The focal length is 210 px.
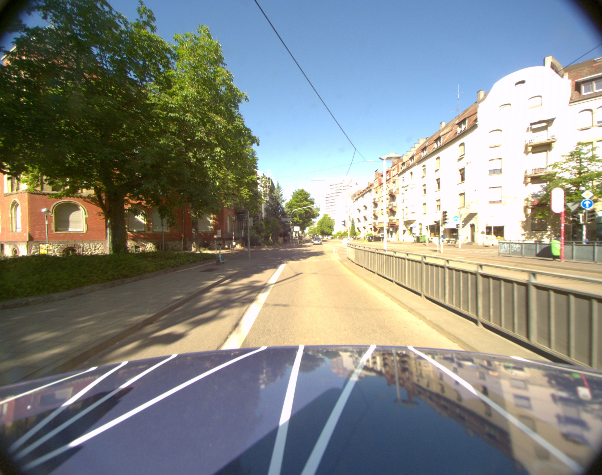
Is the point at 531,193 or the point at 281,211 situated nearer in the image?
the point at 531,193

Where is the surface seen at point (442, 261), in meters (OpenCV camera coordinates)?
(8.31, 1.27, 12.53)

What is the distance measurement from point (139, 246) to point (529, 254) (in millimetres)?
30522

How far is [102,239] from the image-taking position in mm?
19534

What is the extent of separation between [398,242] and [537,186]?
20.0 m

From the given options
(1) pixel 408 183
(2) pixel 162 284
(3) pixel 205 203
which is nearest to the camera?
(2) pixel 162 284

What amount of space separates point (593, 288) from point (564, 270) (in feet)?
9.82

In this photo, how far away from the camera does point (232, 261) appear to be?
15.1m

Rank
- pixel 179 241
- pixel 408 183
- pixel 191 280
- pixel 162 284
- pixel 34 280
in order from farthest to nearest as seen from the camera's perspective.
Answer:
pixel 408 183 → pixel 179 241 → pixel 191 280 → pixel 162 284 → pixel 34 280

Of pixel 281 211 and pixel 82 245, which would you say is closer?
pixel 82 245

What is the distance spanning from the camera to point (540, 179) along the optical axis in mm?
23587

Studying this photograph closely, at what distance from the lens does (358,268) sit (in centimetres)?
971

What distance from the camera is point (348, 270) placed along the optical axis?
9439 millimetres

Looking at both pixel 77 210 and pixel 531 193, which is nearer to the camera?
pixel 77 210

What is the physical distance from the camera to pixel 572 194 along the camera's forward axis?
22.2 meters

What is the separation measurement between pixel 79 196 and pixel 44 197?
273cm

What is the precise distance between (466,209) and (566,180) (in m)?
9.36

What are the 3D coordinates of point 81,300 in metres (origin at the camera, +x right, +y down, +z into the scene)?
(-5.51, 1.50, 5.28)

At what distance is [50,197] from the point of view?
17.2 m

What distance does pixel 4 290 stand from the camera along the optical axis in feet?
14.4

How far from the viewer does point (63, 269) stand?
5.88 m

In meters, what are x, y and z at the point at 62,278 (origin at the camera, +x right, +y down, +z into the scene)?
(-6.02, 0.97, 5.32)

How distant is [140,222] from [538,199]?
42014 millimetres
